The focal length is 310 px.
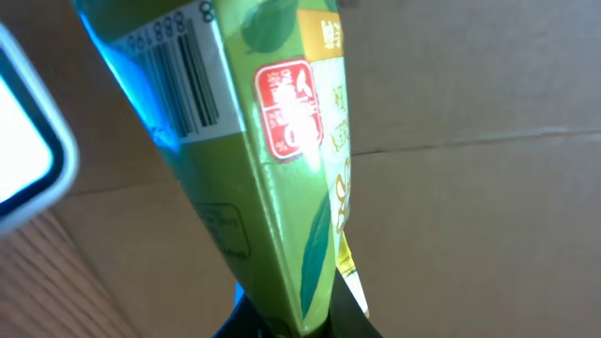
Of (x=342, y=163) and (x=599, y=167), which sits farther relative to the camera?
(x=599, y=167)

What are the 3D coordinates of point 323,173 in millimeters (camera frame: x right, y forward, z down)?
(6, 67, 1)

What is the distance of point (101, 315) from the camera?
0.25 meters

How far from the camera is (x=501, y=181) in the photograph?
241 mm

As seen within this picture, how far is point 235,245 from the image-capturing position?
6.0cm

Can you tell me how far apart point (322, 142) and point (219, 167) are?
2.4 cm

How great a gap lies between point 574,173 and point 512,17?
14.3cm

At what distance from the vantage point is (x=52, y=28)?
0.608 ft

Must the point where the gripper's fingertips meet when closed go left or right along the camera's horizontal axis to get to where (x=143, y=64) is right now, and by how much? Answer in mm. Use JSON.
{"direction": "left", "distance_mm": 26}

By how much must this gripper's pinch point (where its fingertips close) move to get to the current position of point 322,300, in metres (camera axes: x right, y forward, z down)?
(0.006, -0.029, -0.006)

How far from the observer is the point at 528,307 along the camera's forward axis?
12.51 inches

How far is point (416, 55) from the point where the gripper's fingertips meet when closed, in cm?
16.4

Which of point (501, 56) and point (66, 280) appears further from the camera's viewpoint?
point (66, 280)

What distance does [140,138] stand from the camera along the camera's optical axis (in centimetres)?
22.4

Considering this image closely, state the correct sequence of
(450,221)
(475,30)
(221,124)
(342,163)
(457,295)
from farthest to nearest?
(457,295)
(450,221)
(475,30)
(342,163)
(221,124)

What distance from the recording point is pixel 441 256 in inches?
11.15

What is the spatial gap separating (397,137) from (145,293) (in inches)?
11.29

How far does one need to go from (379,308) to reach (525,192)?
18.1 centimetres

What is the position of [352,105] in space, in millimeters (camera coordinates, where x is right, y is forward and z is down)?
(38, 211, -43)

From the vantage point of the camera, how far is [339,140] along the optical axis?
0.08 m

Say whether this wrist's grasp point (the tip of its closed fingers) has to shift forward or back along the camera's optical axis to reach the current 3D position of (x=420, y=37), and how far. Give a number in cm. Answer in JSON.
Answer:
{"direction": "forward", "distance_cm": 9.4}

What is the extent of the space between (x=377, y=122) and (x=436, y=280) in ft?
0.60

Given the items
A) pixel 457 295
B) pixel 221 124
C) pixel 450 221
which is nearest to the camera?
pixel 221 124

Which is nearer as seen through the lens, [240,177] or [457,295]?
[240,177]

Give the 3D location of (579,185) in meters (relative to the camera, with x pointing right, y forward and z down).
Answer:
(0.230, 0.246, 0.015)

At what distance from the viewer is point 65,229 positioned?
0.23 meters

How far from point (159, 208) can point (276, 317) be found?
0.23 metres
